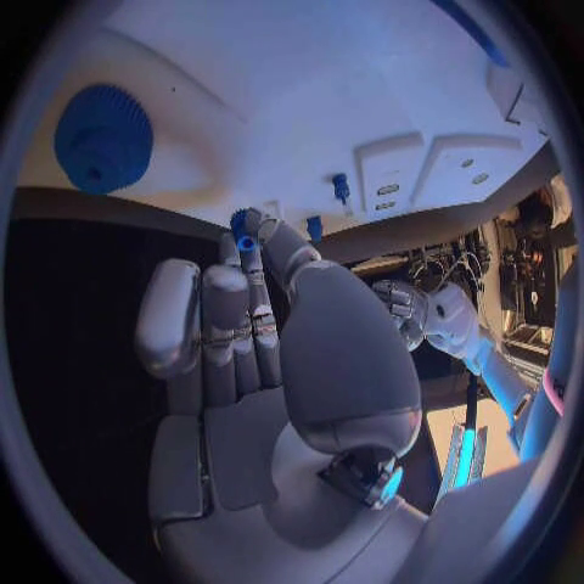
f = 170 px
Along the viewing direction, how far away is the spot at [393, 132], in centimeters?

Around 7.6 cm.

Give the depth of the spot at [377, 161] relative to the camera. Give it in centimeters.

Around 9.8 cm.

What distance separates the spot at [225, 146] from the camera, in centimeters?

Around 8.4 cm.

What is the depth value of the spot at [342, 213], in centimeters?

Around 20.4 cm.

